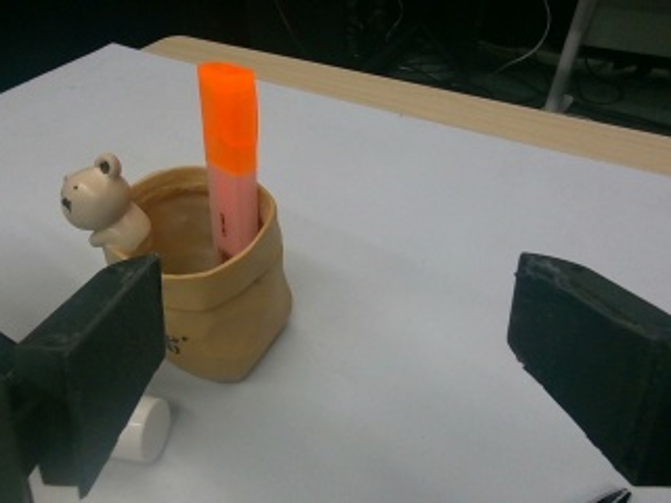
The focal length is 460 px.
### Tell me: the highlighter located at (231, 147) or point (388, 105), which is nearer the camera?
highlighter located at (231, 147)

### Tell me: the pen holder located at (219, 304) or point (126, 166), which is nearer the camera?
pen holder located at (219, 304)

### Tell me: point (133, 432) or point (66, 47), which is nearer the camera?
point (133, 432)

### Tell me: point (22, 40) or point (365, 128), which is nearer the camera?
point (365, 128)

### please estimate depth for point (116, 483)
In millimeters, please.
181

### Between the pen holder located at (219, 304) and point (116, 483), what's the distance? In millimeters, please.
89

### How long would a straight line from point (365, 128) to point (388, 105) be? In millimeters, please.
80

